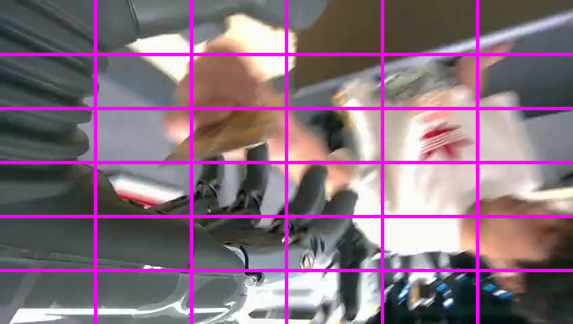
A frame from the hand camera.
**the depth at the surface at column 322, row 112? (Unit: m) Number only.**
2.159

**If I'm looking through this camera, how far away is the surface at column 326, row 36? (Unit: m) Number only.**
0.190

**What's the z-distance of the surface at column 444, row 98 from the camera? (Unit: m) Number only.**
0.755

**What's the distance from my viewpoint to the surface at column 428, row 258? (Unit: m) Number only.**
3.795

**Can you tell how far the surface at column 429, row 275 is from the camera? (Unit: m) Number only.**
3.790

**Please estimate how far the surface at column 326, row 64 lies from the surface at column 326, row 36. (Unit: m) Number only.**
0.028

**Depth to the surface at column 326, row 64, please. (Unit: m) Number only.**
0.175

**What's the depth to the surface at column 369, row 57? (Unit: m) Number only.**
0.164

